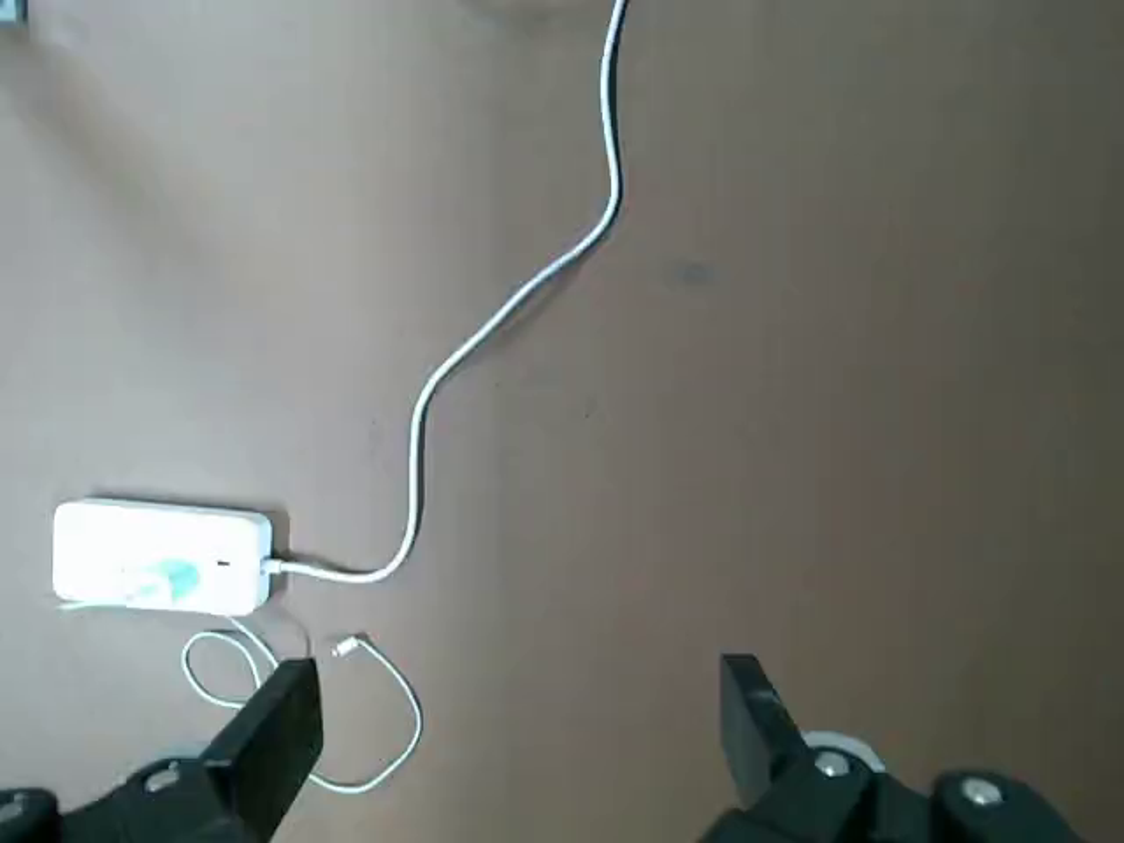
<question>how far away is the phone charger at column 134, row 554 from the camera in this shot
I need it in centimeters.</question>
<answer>59.5 centimeters</answer>
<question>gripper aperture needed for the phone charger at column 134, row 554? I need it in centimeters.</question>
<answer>9.3 centimeters</answer>
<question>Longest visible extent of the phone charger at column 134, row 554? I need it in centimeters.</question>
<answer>18.6 centimeters</answer>
